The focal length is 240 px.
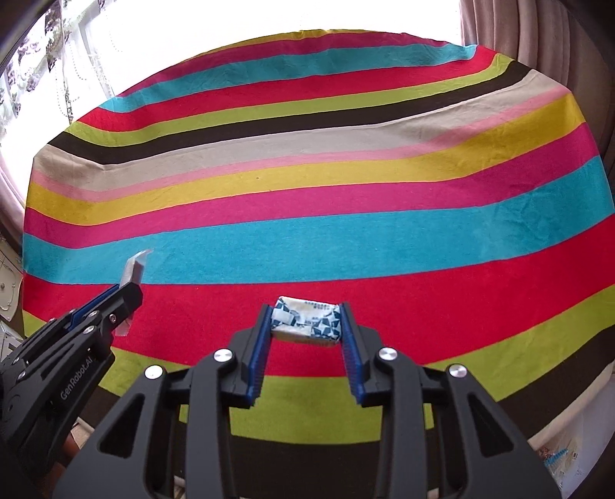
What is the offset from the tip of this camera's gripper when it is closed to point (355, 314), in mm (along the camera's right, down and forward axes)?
(32, 5, 24)

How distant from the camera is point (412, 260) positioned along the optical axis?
173 millimetres

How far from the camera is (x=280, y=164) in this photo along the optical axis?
10.68 inches

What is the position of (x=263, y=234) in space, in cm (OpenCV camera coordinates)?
(-3.8, -1.6, 20.7)

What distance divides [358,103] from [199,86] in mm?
317

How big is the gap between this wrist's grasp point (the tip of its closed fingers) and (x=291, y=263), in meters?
0.064

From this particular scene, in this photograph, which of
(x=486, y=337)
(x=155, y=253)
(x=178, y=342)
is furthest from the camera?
(x=155, y=253)

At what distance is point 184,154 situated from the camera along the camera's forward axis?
1.032 ft

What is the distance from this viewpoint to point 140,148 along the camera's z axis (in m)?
0.327

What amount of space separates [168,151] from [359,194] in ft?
1.046

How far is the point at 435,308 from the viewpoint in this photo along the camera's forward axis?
0.480ft

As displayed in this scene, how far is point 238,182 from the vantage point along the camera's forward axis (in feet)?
0.857

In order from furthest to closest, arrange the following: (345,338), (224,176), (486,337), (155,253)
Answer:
(224,176)
(155,253)
(486,337)
(345,338)

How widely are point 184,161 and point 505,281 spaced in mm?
420

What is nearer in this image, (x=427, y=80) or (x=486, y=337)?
(x=486, y=337)

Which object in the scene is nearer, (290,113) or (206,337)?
(206,337)

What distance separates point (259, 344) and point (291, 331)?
0.075 feet

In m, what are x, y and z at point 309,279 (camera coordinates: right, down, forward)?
(0.002, 0.020, 0.174)

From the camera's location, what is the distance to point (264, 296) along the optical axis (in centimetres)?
17.1

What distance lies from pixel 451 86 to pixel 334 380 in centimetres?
43.5

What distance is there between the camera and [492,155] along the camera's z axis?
0.194m

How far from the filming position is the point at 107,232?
251 mm

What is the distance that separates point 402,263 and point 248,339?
0.130 m

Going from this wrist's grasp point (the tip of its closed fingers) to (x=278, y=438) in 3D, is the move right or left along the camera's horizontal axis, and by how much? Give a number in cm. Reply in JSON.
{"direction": "left", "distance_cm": 1.8}

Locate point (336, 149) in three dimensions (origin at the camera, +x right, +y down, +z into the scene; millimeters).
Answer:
(38, -130, 277)

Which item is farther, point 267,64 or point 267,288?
point 267,64

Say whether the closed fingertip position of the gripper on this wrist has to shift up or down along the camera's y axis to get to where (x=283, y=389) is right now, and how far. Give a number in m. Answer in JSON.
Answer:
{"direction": "down", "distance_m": 0.049}
